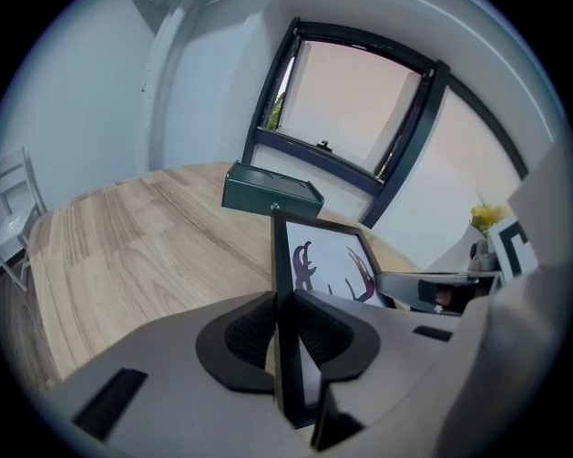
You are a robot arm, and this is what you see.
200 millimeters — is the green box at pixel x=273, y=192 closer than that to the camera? No
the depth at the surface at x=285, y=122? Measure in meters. 0.862 meters
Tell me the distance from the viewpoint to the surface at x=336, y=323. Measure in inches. 2.4 inches
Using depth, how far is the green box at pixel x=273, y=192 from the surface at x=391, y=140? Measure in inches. 35.5 inches
